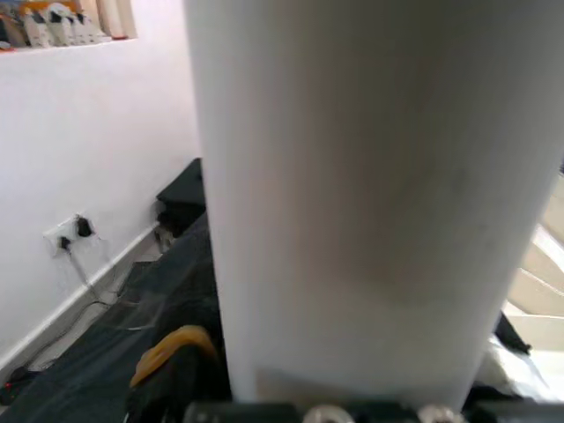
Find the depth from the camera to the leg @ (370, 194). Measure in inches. around 1.9 inches
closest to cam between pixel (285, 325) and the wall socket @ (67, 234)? pixel (285, 325)
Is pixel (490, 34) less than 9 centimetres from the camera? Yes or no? yes
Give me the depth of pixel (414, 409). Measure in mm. around 70 millimetres
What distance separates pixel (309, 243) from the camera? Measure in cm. around 5.5 centimetres
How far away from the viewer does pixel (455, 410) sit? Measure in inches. around 2.9 inches
